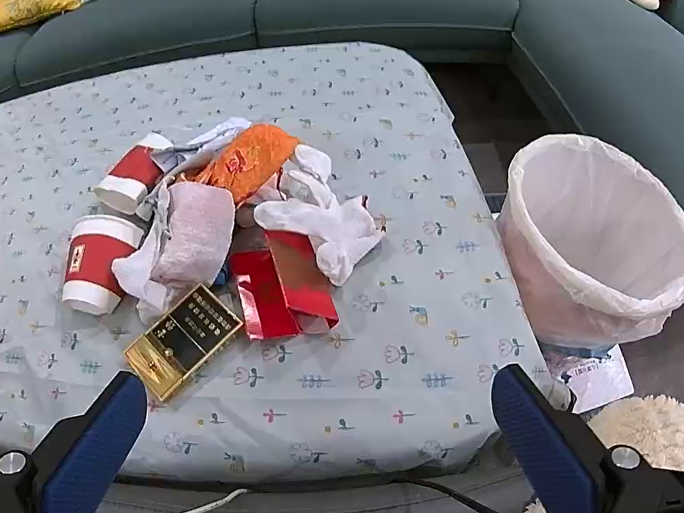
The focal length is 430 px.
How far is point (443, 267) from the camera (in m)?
0.374
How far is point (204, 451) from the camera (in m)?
0.286
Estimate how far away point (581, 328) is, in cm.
34.8
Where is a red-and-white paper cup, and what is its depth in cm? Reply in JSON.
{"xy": [100, 238], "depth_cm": 35.9}
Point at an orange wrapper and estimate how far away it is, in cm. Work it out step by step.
Location: (258, 153)
Opposite edges: (222, 187), (282, 130)
Size in the image = √((282 − 222)² + (187 − 130)²) = 83 px
Physical size ≈ 7.3 cm
Depth = focal length × physical size ÷ size in the image = 430 × 7.3 ÷ 83 = 37.8 cm
